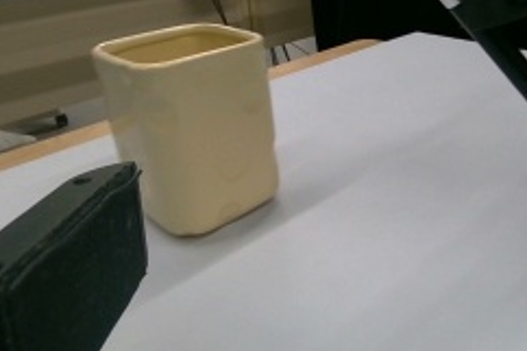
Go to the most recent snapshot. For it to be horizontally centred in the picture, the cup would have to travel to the right.
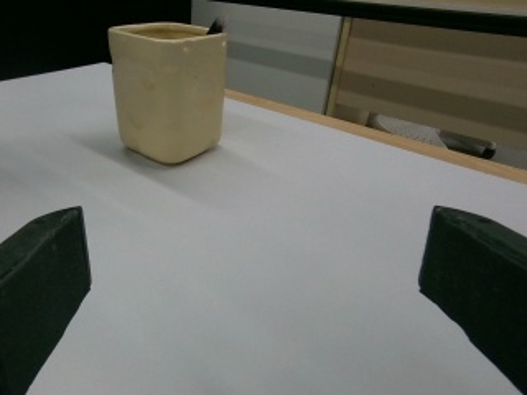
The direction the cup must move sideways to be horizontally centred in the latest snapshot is right.
